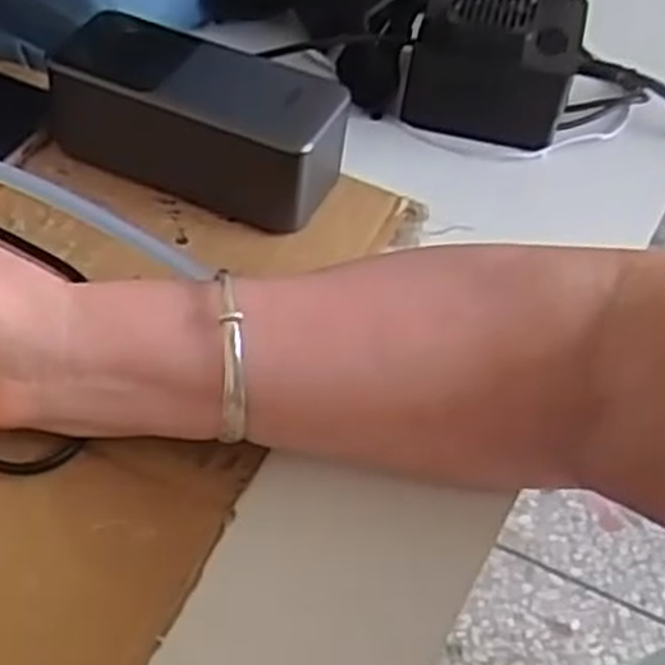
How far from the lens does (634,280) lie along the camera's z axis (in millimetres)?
332

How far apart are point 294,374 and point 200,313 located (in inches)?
1.51

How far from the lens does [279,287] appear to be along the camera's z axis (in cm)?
34.5

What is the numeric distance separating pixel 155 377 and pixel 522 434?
127 millimetres

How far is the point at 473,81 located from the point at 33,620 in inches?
12.88

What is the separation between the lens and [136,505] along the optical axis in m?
0.34

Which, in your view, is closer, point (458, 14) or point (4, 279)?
point (4, 279)

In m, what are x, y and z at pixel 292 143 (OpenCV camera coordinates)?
(-0.018, -0.078, 0.414)

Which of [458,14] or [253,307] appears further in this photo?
[458,14]

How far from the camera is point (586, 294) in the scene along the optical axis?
33.2 cm

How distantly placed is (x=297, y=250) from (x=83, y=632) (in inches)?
8.02

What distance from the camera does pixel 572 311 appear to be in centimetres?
32.9

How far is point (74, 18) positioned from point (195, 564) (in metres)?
0.30

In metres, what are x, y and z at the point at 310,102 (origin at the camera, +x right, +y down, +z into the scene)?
(-0.011, -0.097, 0.426)

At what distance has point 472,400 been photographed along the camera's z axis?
332 mm

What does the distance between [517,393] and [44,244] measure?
8.71 inches

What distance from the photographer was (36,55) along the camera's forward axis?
513 mm

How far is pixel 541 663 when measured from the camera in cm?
116.2

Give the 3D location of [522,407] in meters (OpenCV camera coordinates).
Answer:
(0.063, 0.026, 0.332)

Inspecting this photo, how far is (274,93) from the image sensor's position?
0.43 metres
